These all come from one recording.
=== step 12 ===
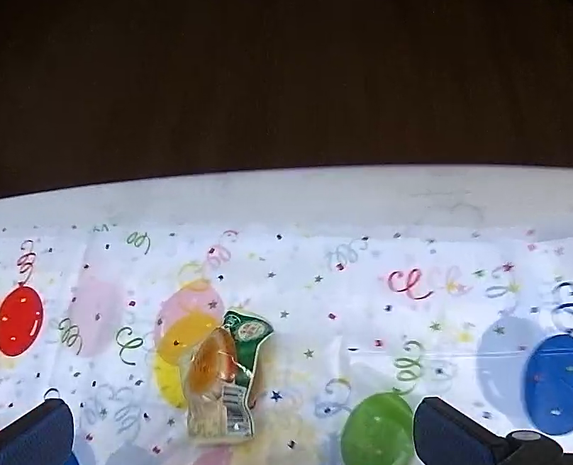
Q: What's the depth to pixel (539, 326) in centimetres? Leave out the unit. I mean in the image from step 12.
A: 25.1
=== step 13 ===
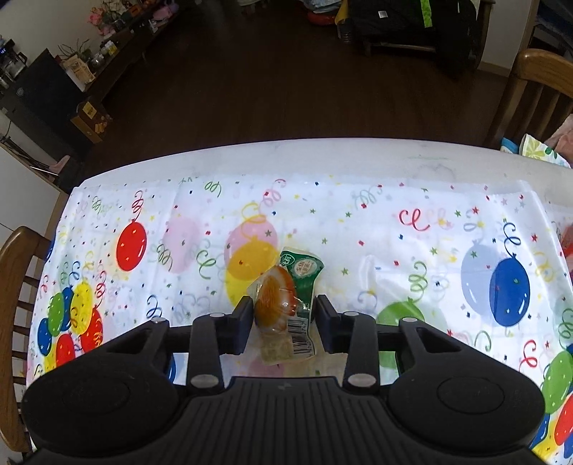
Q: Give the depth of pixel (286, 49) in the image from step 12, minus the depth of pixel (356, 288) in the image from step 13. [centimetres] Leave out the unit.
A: 128.1
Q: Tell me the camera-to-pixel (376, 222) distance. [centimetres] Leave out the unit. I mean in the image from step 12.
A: 30.0
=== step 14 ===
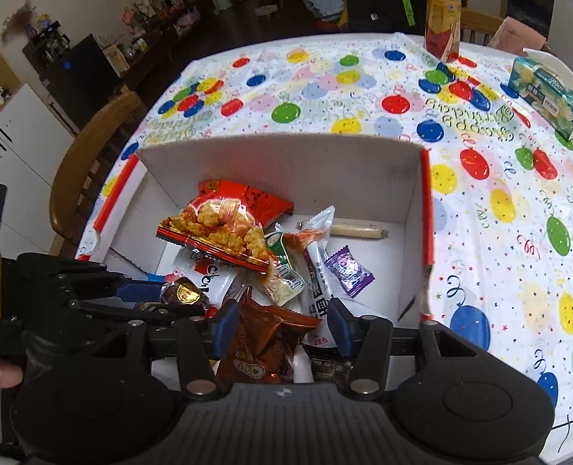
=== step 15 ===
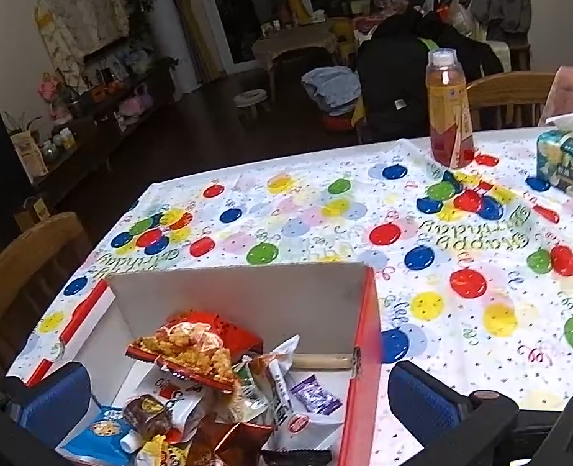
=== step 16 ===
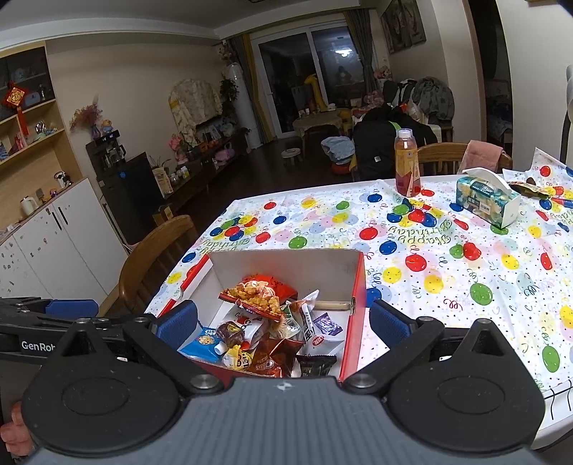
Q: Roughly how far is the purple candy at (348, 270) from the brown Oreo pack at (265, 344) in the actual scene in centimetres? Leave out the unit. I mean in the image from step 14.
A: 10.4
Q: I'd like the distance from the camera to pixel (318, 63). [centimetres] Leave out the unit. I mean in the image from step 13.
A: 132.8
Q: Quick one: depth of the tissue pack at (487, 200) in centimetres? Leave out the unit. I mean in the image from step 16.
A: 47.8
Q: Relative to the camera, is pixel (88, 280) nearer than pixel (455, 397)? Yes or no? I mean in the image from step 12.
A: No
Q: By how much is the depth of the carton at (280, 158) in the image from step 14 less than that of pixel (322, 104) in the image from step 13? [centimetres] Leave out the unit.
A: 95.1
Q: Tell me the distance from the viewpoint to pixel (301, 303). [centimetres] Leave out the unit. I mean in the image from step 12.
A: 28.2
